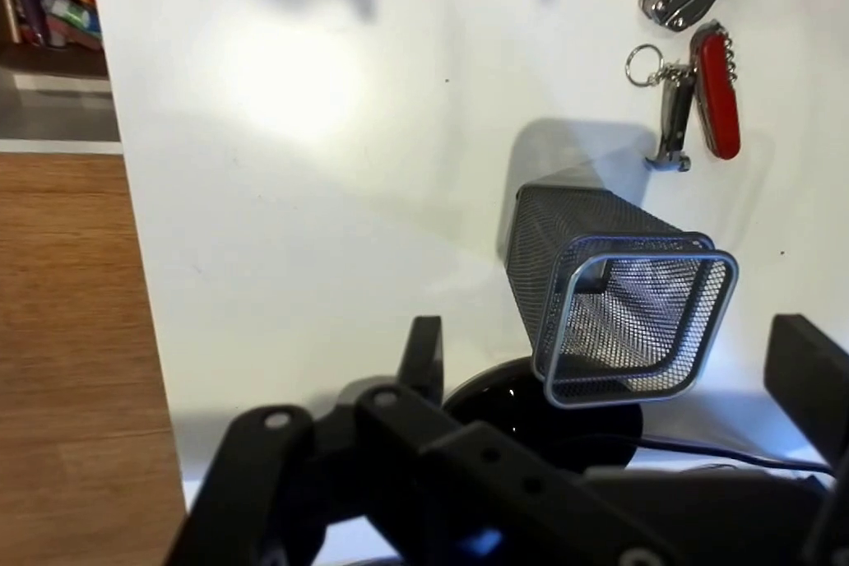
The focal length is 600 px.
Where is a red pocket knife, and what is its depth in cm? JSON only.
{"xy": [708, 46], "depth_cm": 38.2}
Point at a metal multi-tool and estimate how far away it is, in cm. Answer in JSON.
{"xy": [669, 1], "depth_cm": 35.8}
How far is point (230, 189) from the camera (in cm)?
36.7
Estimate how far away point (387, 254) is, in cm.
41.6
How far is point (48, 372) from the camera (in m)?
1.213
